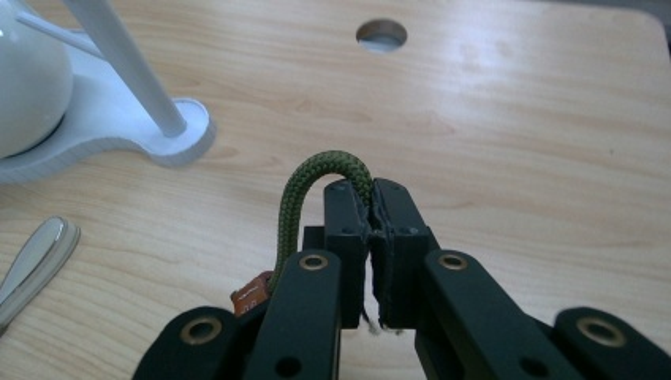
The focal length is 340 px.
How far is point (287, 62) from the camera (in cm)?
32.1
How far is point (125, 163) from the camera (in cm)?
27.6
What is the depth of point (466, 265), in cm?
7.3
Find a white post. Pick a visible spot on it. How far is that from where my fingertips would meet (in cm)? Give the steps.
Where the fingertips would meet: pixel (361, 216), depth ≈ 11.2 cm
White post: pixel (108, 38), depth ≈ 19.5 cm
Forward = object depth - fingertip depth = 19.5 - 11.2 = 8.3 cm
Right of the fingertips ≈ -13.8 cm
Down from the fingertips ≈ -9.5 cm
Total distance = sqrt(forward^2 + right^2 + down^2) = sqrt(8.3^2 + (-13.8)^2 + (-9.5)^2) = 18.7 cm
